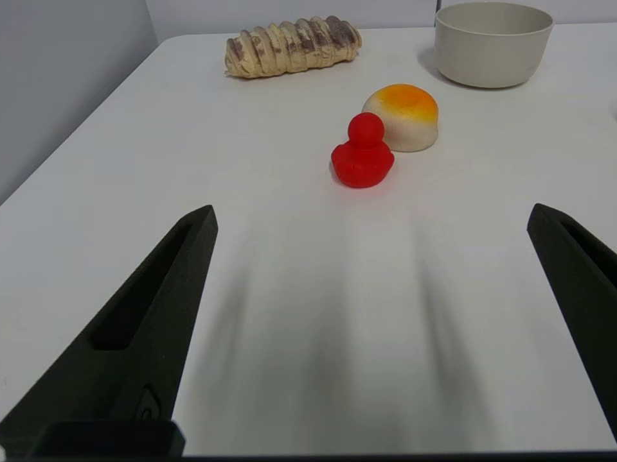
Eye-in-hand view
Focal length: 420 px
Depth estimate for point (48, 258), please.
approximately 0.275 metres
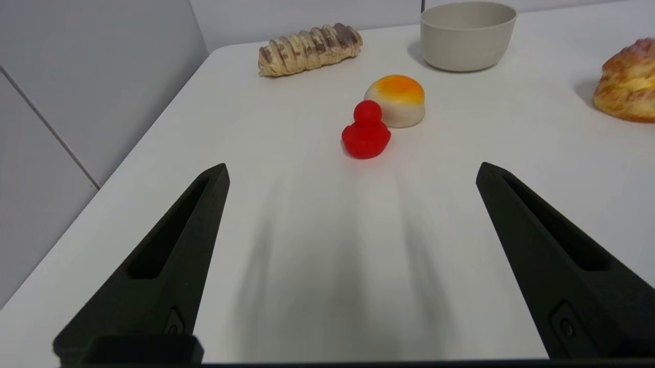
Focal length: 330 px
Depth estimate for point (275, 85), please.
approximately 0.461 metres
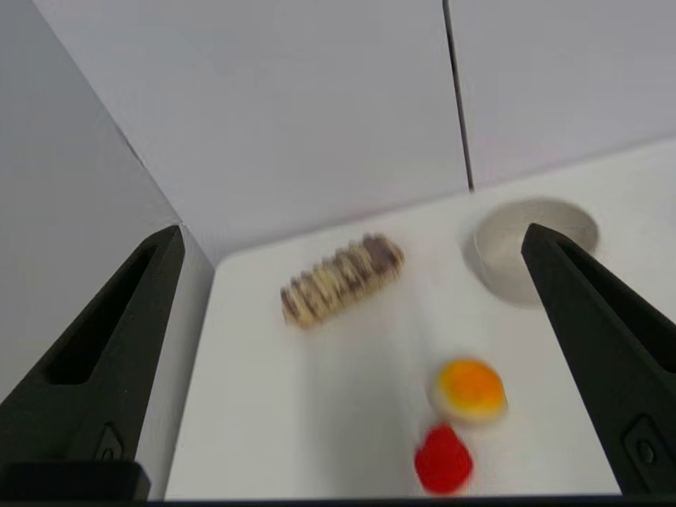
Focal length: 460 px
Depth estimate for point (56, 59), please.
approximately 0.466 metres
